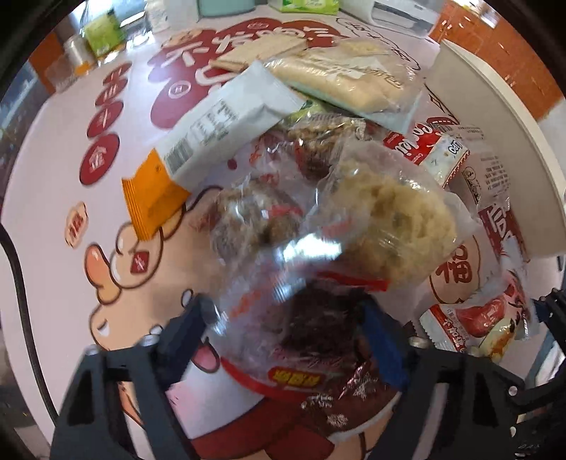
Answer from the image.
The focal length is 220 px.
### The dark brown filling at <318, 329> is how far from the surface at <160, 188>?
The surface at <160, 188> and the dark brown filling at <318, 329> sit about 11.6 cm from each other.

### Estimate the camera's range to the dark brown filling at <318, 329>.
The dark brown filling at <318, 329> has a depth from the camera of 9.9 cm.

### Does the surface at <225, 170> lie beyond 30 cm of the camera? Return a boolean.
false

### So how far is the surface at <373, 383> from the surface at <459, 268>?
The surface at <459, 268> lies at a distance from the surface at <373, 383> of about 11.5 cm.

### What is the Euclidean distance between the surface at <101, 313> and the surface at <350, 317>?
Taking depth into account, the surface at <101, 313> and the surface at <350, 317> are 16.5 cm apart.

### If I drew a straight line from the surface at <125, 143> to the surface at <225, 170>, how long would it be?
The actual distance between the surface at <125, 143> and the surface at <225, 170> is close to 11.1 cm.

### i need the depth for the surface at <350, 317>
The camera is separated from the surface at <350, 317> by 10.2 cm.

